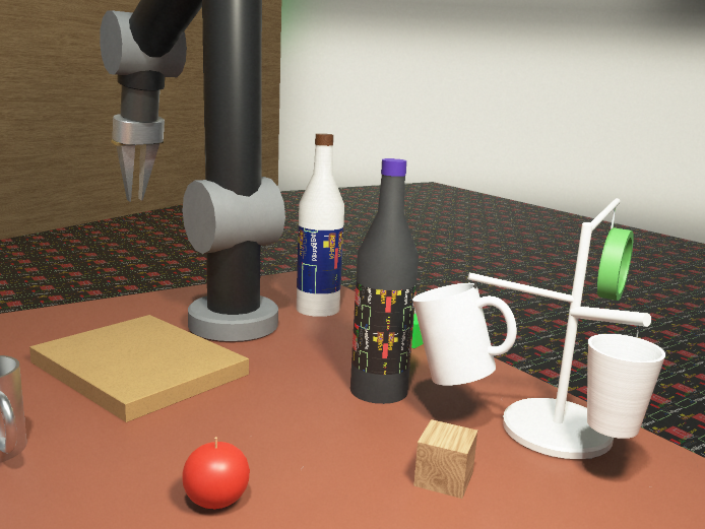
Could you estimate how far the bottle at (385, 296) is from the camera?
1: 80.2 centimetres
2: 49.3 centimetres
1
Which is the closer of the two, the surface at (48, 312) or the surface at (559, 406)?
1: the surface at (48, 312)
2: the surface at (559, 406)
2
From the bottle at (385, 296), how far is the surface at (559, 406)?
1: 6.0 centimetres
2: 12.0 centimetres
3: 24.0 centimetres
3
